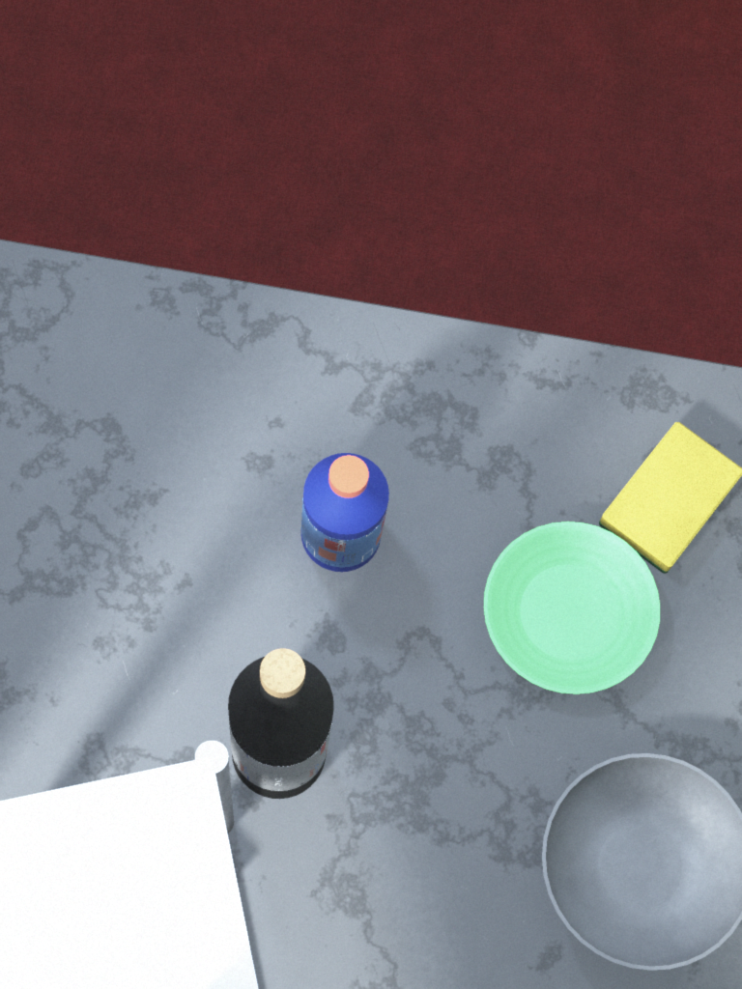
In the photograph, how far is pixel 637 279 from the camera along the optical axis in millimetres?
2740

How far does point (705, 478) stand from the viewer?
1.685 meters

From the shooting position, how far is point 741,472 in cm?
168.9

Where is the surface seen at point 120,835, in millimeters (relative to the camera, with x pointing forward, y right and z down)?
(1305, -163, 221)

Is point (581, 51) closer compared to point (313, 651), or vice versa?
point (313, 651)

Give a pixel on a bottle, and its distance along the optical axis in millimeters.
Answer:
(279, 723), 1401 millimeters

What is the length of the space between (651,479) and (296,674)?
46.8cm

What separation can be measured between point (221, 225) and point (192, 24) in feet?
1.020

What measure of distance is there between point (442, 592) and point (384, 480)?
140mm

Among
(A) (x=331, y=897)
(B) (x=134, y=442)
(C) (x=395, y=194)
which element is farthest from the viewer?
(C) (x=395, y=194)

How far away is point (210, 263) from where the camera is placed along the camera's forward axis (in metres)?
2.714

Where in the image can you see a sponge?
(670, 496)

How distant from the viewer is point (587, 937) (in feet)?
5.127

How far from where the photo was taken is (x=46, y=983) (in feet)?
4.182

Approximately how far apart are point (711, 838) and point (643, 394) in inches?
15.11

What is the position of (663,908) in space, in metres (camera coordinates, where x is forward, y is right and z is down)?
(1.596, 0.232, 0.328)

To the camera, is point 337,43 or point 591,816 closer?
point 591,816

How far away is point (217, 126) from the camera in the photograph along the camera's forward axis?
109.31 inches

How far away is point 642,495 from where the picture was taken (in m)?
1.678
